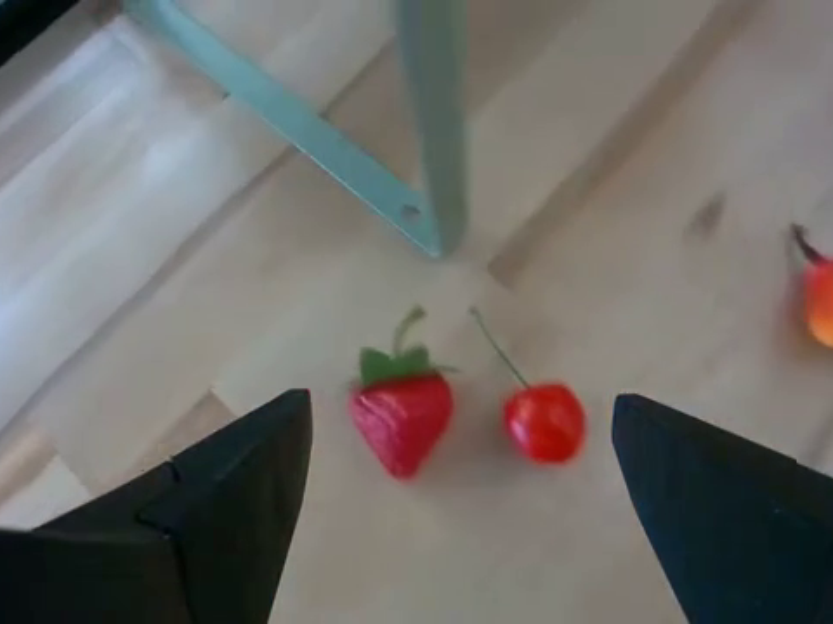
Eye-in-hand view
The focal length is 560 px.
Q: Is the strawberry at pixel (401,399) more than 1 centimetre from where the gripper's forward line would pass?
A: Yes.
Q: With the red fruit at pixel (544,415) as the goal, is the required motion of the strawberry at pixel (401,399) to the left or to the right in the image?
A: right
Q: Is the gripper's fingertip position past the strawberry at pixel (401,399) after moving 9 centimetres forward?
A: Yes.
